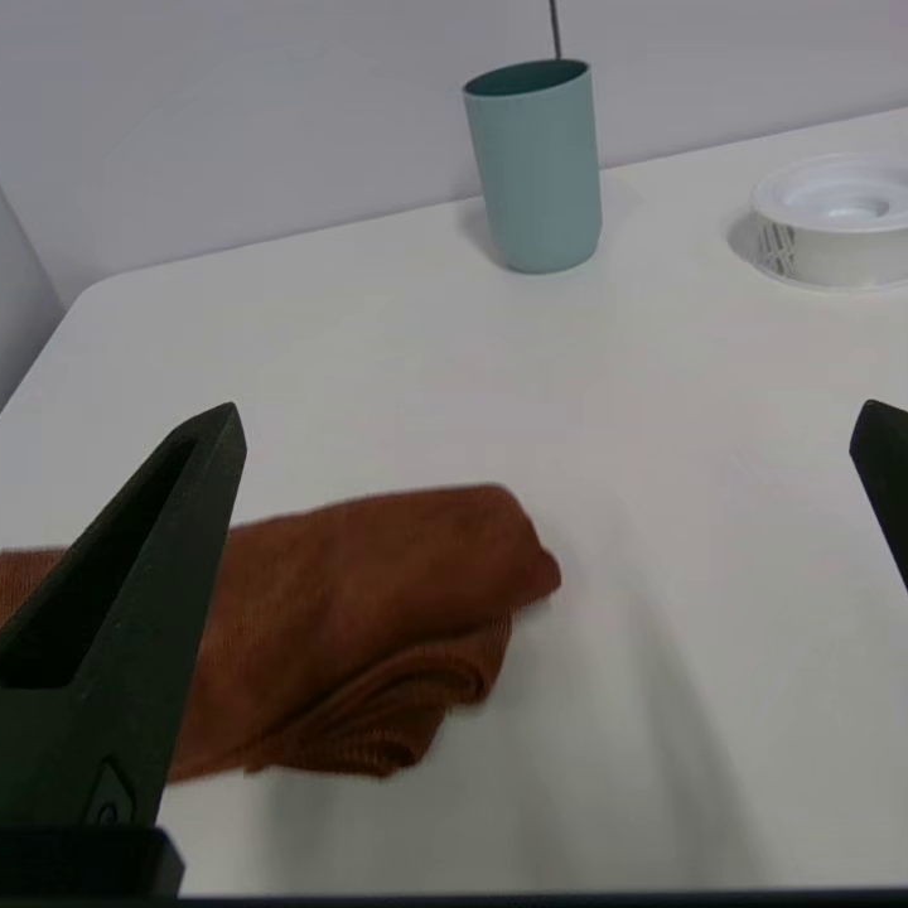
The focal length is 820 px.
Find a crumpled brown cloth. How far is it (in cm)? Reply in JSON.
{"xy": [360, 618], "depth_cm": 24.4}
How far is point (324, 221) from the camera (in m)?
0.60
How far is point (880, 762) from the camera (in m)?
0.22
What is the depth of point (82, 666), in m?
0.08
